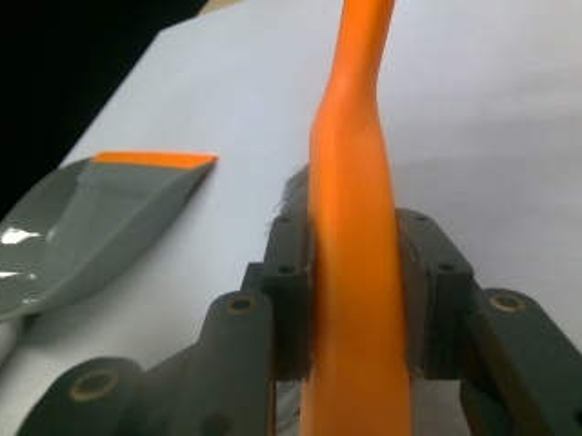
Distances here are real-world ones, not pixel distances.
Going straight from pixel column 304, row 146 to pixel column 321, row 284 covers 14.7 cm.
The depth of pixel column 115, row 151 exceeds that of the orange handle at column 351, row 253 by 27.6 cm.
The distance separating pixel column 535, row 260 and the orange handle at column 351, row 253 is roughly 7.5 cm.
